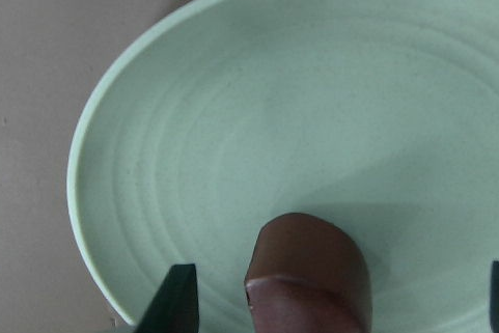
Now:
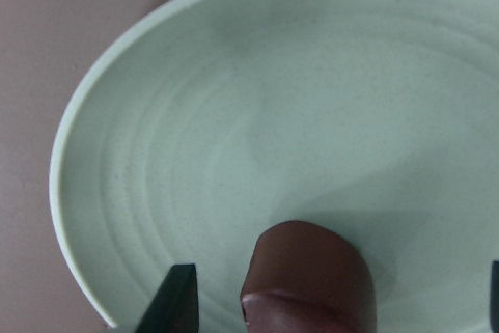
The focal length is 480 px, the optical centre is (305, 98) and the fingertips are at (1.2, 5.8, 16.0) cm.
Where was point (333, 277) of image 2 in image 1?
[331, 263]
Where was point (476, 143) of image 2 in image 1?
[462, 138]
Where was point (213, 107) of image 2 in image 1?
[219, 106]
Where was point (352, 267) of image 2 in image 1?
[349, 256]
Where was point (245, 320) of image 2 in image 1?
[249, 305]
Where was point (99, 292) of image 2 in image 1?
[110, 282]
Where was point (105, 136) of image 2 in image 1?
[118, 133]
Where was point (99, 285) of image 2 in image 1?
[110, 276]
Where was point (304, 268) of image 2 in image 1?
[304, 255]
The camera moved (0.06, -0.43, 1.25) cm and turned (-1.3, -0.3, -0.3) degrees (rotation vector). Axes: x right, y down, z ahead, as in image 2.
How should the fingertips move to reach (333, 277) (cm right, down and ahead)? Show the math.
Same point in image 1: (331, 263)
Lens distortion: small
Corrected for the turn = (331, 263) rotated by (1.3, 0.3, 0.3) degrees = (332, 251)
Disparity in y = 251 − 277 = -26 px
Pixels from centre = 251 − 98 = 153 px
Depth = (focal length × move down − pixels from centre × move ahead) / disparity = (480 × (-0.43) − 153 × 1.25) / (-26) = (-206.4 − 191.25) / (-26) = -397.65 / (-26) = 15.3 cm
Right of the camera = (x − centre x) × depth / focal length = (333 − 305) × 15.3 / 480 = 0.9 cm
Down from the camera = (y − centre y) × depth / focal length = (277 − 98) × 15.3 / 480 = 5.7 cm
Offset = (right, down, depth) − fingertips = (0.9, 5.7, 15.3) − (1.2, 5.8, 16.0) = (-0.3, -0.1, -0.7) cm
Between the fingers? yes
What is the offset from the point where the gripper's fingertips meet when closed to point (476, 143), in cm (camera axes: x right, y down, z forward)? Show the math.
Same point in image 1: (462, 138)
Lens distortion: small
Corrected for the turn = (462, 138) rotated by (1.3, 0.3, 0.3) degrees = (464, 128)
Disparity in y = 128 − 143 = -15 px
Pixels from centre = 128 − 98 = 30 px
Depth = (focal length × move down − pixels from centre × move ahead) / disparity = (480 × (-0.43) − 30 × 1.25) / (-15) = (-206.4 − 37.5) / (-15) = -243.9 / (-15) = 16.3 cm
Right of the camera = (x − centre x) × depth / focal length = (476 − 305) × 16.3 / 480 = 5.8 cm
Down from the camera = (y − centre y) × depth / focal length = (143 − 98) × 16.3 / 480 = 1.5 cm
Offset = (right, down, depth) − fingertips = (5.8, 1.5, 16.3) − (1.2, 5.8, 16.0) = (4.6, -4.3, 0.3) cm
Between the fingers? no
